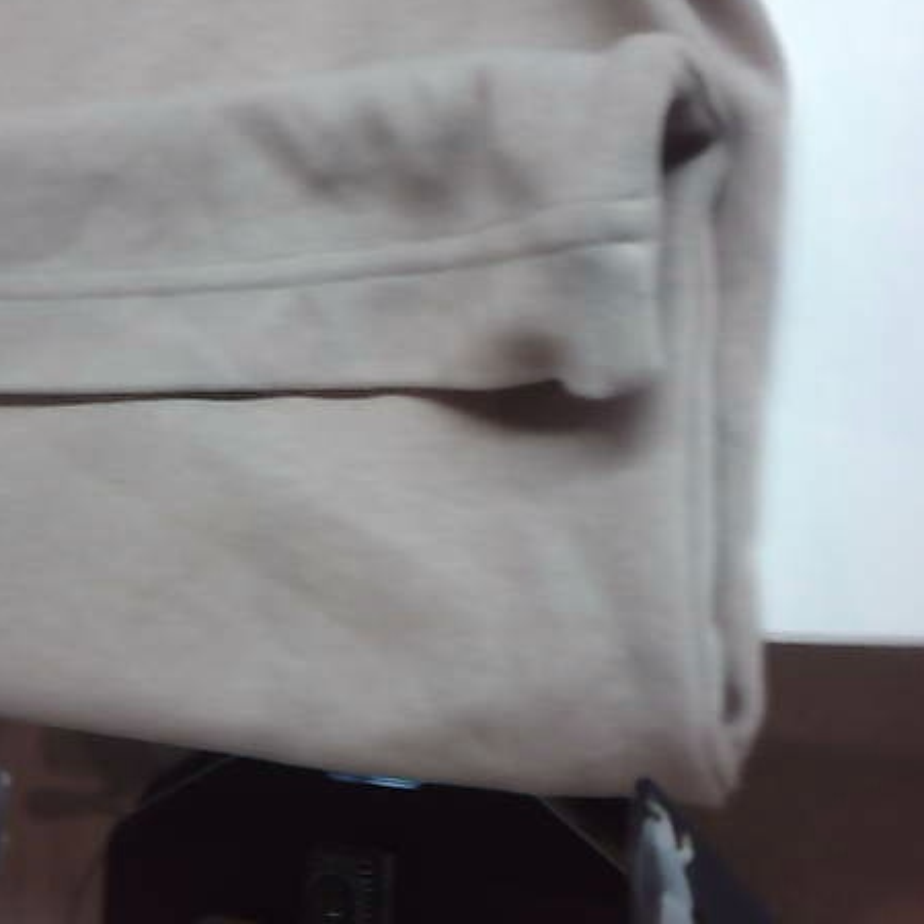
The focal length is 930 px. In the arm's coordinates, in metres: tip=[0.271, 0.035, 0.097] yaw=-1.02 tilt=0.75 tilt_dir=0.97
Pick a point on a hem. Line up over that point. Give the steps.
Hem: at (206, 278)
Going straight down, the gripper lands at: (482, 699)
Offset right in the image ≈ -0.058 m
Offset up in the image ≈ 0.076 m
Image right, in the arm's axes = (cos(yaw), sin(yaw)) = (cos(-1.02), sin(-1.02)) = (0.523, -0.852)
Image up, in the arm's axes = (-sin(yaw), cos(yaw)) = (0.852, 0.523)
Move = offset right × image right + offset up × image up = -0.058 × (0.523, -0.852) + 0.076 × (0.852, 0.523) = (0.034, 0.089) m
Target = tip + move = (0.271, 0.035) + (0.034, 0.089) = (0.305, 0.124) m
Length of the move = √(0.034² + 0.089²) = 0.095 m
Lined up before moving (within 0.02 m)? 0.095 ≥ 0.02, so no
